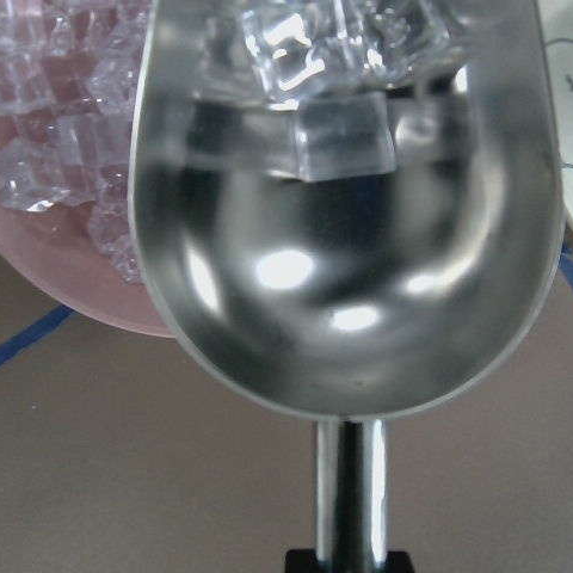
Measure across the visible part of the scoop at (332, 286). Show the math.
Physical span ≈ 9.4 cm
Endpoints: (147, 286), (548, 286)
Span in pixels = 548 − 147 = 401 px
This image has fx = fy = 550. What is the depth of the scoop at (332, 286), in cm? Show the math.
Distance from the camera = focal length × physical span / span in pixels = 550 × 9.4 / 401 = 12.9 cm
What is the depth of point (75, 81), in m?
0.242
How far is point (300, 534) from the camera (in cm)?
32.6
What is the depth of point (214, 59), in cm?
13.5
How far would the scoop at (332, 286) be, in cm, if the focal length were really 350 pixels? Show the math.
Distance from the camera = focal length × physical span / span in pixels = 350 × 9.4 / 401 = 8.2 cm
